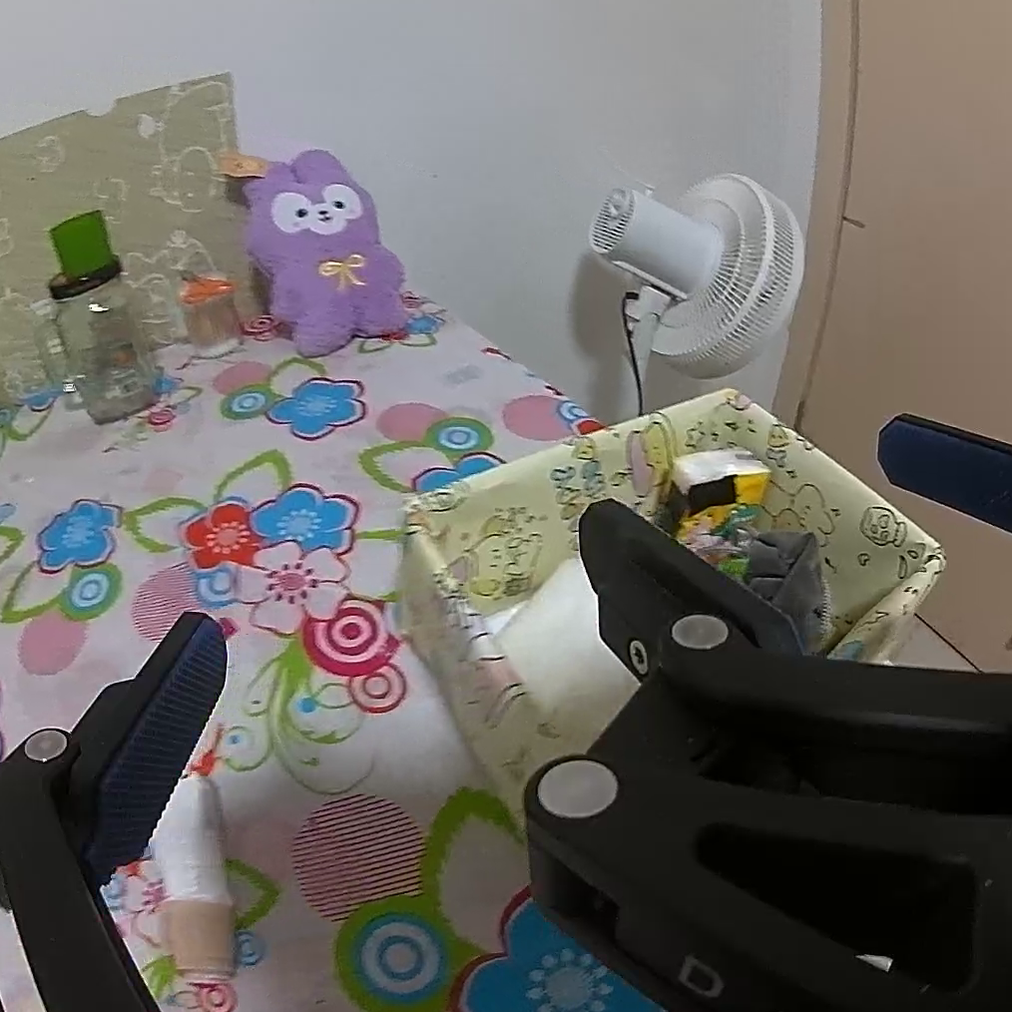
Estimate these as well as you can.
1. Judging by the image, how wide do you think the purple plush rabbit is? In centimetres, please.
12.0 cm.
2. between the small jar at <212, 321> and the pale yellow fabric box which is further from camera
The small jar.
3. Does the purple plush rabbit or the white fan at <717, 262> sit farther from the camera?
The white fan.
